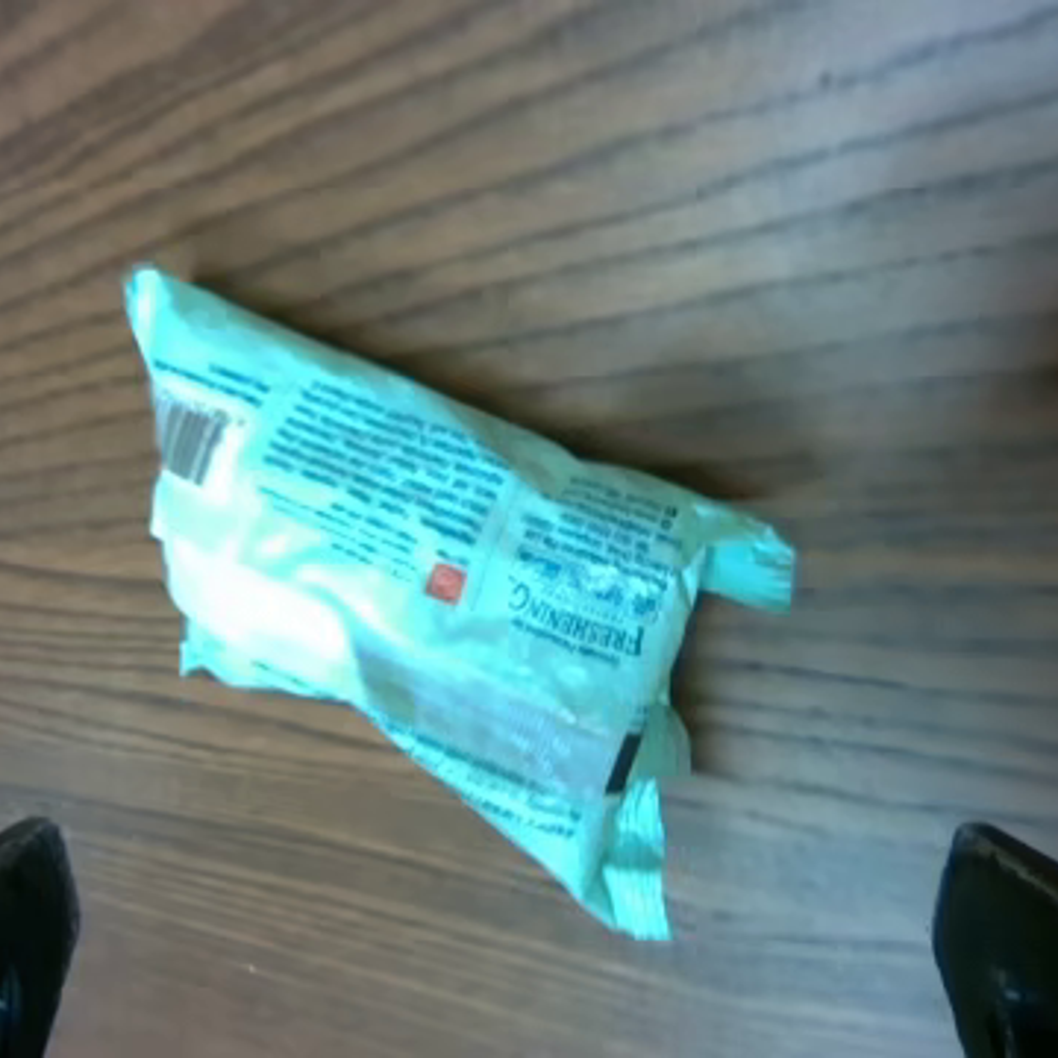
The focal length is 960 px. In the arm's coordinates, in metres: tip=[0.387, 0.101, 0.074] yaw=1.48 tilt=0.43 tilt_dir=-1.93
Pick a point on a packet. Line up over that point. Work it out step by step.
Packet: pixel (433, 574)
Going straight down, the gripper lands at: (646, 657)
Offset right in the picture ≈ -0.033 m
Offset up in the picture ≈ 0.010 m
Picture right, in the arm's axes = (cos(yaw), sin(yaw)) = (cos(1.48), sin(1.48)) = (0.091, 0.996)
Picture up, in the arm's axes = (-sin(yaw), cos(yaw)) = (-0.996, 0.091)
Move = offset right × picture right + offset up × picture up = -0.033 × (0.091, 0.996) + 0.010 × (-0.996, 0.091) = (-0.013, -0.032) m
Goal = tip + move = (0.387, 0.101) + (-0.013, -0.032) = (0.374, 0.069) m
Length of the move = √((-0.013)² + (-0.032)²) = 0.035 m
Lined up already (within 0.02 m)? 0.035 ≥ 0.02, so no
